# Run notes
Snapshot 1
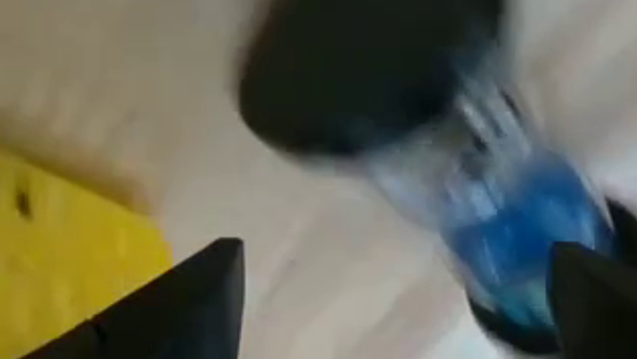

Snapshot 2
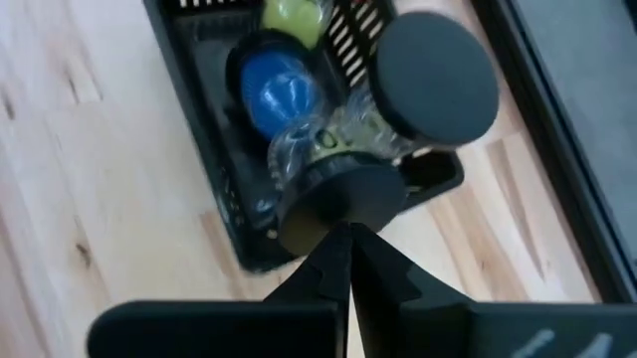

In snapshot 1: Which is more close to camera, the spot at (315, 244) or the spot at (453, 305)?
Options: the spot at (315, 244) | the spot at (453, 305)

the spot at (315, 244)

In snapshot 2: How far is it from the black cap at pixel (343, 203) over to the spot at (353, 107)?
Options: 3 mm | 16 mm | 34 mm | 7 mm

34 mm

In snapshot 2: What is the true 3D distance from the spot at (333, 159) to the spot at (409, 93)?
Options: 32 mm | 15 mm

32 mm

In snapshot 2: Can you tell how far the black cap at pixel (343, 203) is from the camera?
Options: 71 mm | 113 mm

113 mm

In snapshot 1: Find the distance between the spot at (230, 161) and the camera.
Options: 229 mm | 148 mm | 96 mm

148 mm

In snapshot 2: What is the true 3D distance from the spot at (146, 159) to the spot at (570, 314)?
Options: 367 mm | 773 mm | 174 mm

174 mm

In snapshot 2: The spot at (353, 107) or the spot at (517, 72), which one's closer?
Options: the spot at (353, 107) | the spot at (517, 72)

the spot at (353, 107)

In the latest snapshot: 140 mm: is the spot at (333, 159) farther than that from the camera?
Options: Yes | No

No

